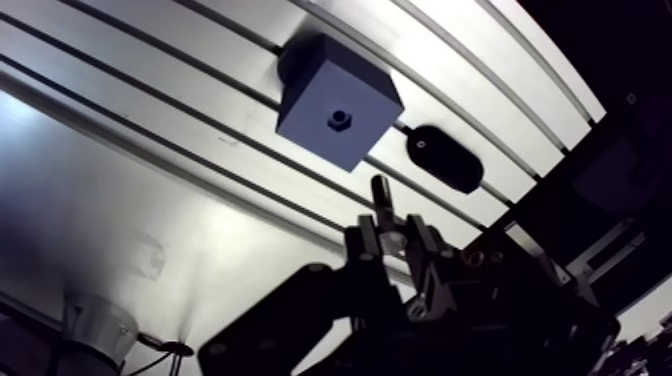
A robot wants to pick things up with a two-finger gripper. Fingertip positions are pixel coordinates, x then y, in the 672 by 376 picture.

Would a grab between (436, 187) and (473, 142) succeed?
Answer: Yes

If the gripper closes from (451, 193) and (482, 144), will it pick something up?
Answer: Yes

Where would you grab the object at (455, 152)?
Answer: [[433, 190], [468, 132]]

